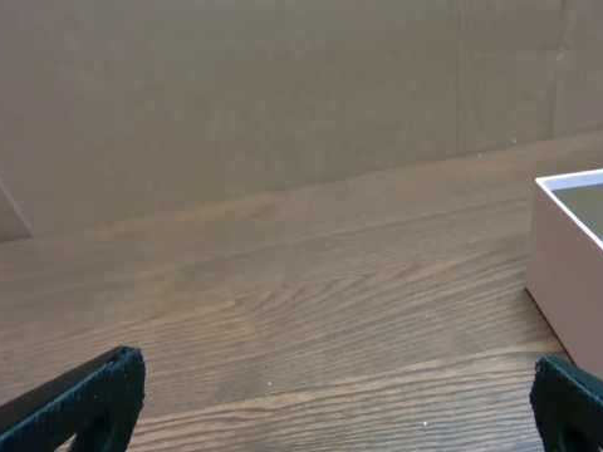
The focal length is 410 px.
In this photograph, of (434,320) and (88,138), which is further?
(88,138)

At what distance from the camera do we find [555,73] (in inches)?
21.52

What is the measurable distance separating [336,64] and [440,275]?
0.319m

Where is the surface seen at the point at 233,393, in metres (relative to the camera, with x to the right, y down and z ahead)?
(-0.050, 0.125, 0.308)

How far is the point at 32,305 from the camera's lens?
0.479m

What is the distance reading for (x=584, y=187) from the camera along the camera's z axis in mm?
275

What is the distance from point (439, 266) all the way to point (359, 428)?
0.181m

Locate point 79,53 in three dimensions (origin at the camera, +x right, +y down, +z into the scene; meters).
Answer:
(-0.271, -0.212, 0.523)

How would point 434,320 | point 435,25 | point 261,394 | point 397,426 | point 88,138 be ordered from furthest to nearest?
1. point 88,138
2. point 435,25
3. point 434,320
4. point 261,394
5. point 397,426

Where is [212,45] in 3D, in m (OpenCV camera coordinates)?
(-0.110, -0.226, 0.522)

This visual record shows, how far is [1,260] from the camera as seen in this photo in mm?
600

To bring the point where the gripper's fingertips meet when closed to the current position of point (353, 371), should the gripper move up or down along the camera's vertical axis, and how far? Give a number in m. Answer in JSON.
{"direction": "down", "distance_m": 0.074}

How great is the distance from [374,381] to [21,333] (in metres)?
0.366

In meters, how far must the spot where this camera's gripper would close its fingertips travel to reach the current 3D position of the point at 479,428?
0.199

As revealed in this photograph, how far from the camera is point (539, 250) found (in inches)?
11.20

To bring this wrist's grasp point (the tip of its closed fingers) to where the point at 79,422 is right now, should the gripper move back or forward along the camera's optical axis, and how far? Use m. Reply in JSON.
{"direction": "back", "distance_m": 0.018}

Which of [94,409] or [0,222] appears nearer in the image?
[94,409]

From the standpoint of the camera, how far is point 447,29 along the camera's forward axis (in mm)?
517

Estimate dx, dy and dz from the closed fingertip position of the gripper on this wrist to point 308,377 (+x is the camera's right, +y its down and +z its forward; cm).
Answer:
(-0.2, 7.9, 21.0)

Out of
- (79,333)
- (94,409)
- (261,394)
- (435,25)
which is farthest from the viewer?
(435,25)

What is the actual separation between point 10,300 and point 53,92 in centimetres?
26.2

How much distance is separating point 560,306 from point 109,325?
396 mm

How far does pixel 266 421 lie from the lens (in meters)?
0.281

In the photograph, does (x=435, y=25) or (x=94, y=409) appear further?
(x=435, y=25)

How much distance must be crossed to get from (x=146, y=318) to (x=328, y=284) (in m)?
0.182

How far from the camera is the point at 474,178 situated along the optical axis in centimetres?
52.7

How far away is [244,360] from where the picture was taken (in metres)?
0.333
